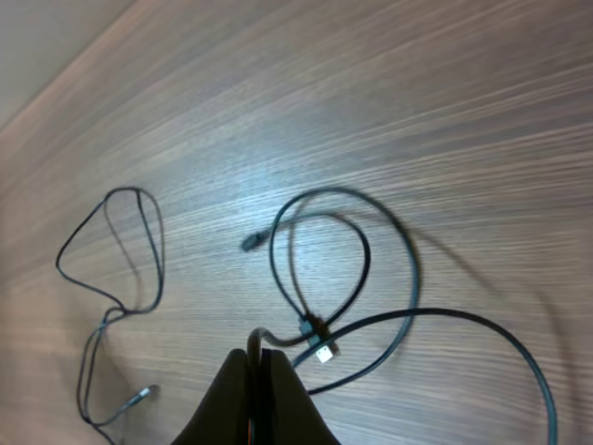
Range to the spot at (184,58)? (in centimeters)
36.0
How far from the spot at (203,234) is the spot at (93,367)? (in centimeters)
27.9
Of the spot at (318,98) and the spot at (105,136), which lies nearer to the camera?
spot at (318,98)
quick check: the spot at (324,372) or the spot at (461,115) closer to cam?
spot at (461,115)
